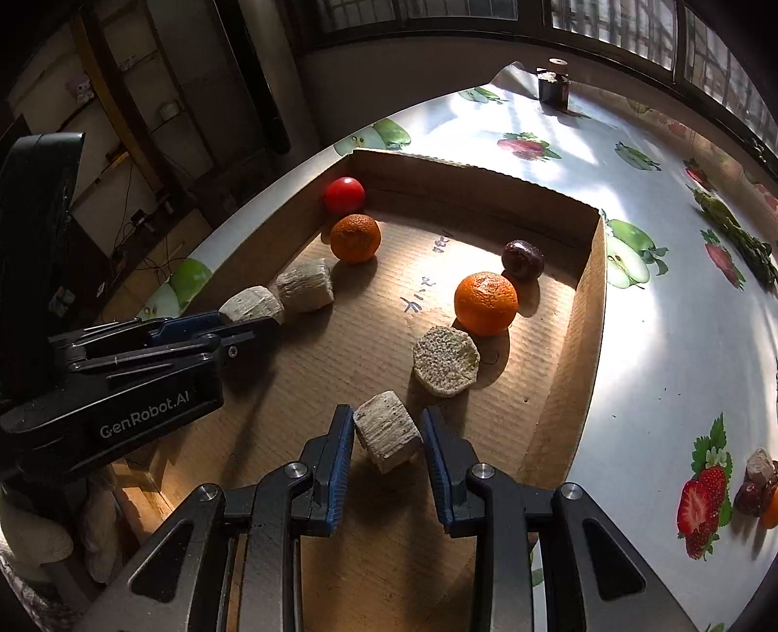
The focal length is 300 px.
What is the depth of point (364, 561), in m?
0.107
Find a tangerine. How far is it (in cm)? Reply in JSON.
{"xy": [485, 297], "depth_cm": 13.5}
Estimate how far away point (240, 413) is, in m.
0.154
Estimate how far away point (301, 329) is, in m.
0.175
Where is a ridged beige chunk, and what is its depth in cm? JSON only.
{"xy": [390, 437], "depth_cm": 10.5}
